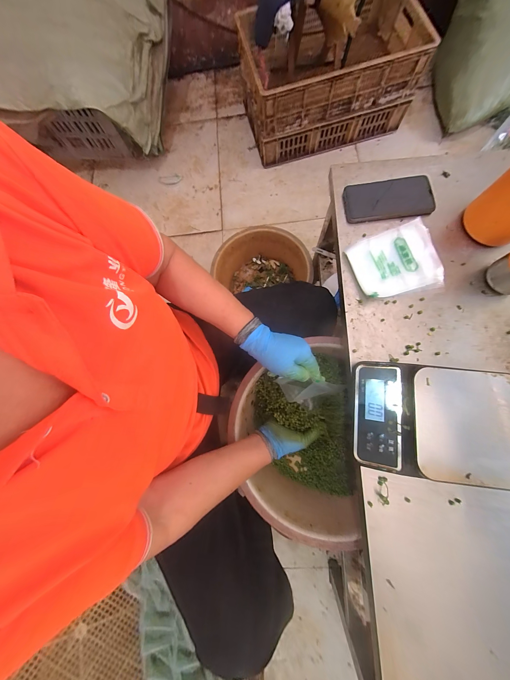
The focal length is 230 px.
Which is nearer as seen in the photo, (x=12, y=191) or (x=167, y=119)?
(x=12, y=191)

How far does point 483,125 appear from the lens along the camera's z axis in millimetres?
1000

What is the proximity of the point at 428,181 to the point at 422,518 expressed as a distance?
563 mm

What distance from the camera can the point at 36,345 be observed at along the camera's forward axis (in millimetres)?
145

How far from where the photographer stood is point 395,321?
1.268 ft

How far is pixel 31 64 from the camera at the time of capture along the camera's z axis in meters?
0.83

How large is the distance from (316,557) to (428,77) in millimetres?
2029

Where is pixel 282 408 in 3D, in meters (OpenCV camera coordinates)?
(0.054, 0.135, 0.451)

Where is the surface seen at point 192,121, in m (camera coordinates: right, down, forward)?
(-0.326, -1.139, 1.183)

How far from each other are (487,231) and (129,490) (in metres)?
0.63

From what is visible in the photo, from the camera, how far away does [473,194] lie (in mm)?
429

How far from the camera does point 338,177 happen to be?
1.481ft

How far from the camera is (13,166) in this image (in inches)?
6.01

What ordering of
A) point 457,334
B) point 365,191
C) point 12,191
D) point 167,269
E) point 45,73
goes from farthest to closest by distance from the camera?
1. point 45,73
2. point 365,191
3. point 457,334
4. point 167,269
5. point 12,191

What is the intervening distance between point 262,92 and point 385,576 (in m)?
1.31

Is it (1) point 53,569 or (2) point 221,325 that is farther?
(2) point 221,325

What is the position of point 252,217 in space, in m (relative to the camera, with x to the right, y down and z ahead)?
(-0.010, -0.527, 0.977)

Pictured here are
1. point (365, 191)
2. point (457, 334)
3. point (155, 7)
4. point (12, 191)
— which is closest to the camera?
point (12, 191)

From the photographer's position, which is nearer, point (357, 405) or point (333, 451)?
point (357, 405)

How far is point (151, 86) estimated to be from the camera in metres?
1.02

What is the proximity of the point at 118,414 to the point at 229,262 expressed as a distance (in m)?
0.76

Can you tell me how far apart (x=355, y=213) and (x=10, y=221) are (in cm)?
47.0

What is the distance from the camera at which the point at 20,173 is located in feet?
0.51
